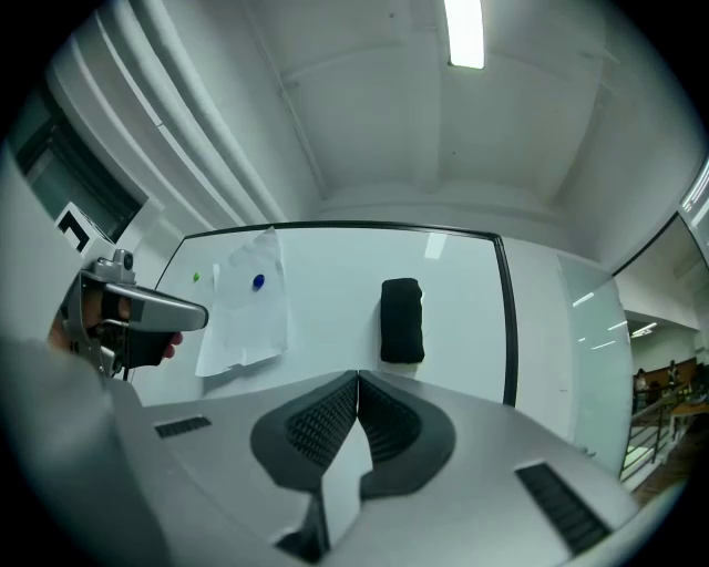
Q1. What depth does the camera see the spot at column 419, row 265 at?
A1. 27.5 centimeters

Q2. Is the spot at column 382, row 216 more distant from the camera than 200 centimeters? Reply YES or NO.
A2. NO

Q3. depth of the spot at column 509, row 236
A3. 125.6 centimeters

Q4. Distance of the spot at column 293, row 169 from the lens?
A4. 142.4 centimeters

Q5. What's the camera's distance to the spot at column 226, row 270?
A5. 36.9 centimeters

